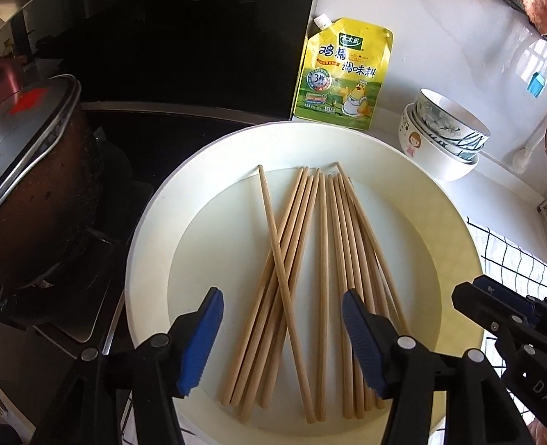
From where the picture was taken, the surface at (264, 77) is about 29.1cm away.
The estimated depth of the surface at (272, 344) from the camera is 17.4cm.
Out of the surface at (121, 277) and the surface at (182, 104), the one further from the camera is the surface at (182, 104).
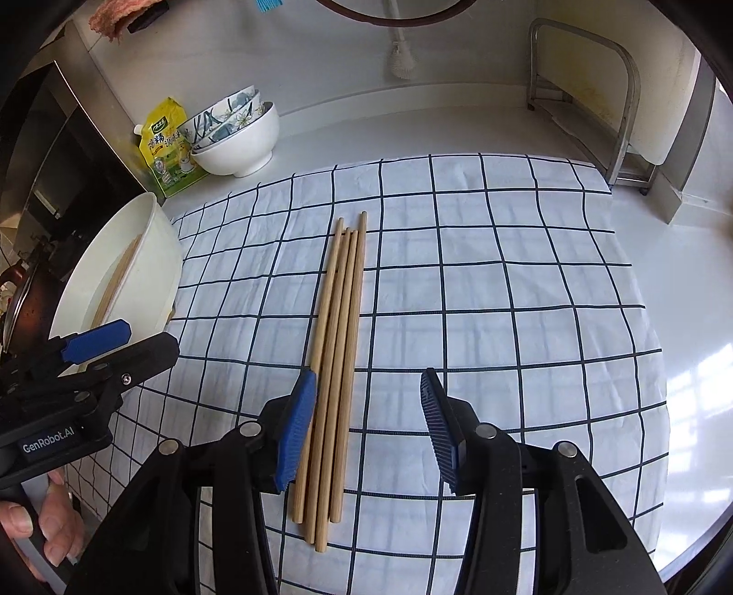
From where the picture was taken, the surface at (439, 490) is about 13.1cm away.
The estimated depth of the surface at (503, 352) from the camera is 15.9cm.
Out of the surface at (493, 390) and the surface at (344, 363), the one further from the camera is the surface at (344, 363).
